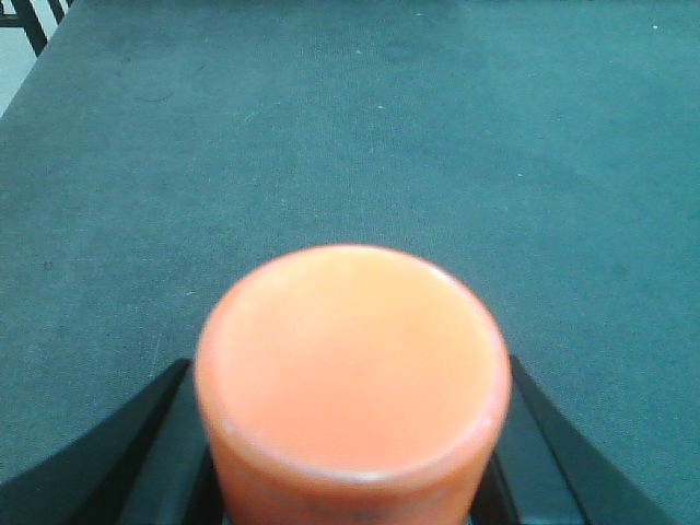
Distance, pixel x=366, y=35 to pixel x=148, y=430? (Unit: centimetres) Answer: 68.3
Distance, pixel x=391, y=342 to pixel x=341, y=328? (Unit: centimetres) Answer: 0.8
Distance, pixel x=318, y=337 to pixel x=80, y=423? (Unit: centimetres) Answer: 35.1
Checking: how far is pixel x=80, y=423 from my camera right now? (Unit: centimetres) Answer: 36.8
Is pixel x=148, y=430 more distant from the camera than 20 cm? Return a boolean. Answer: false
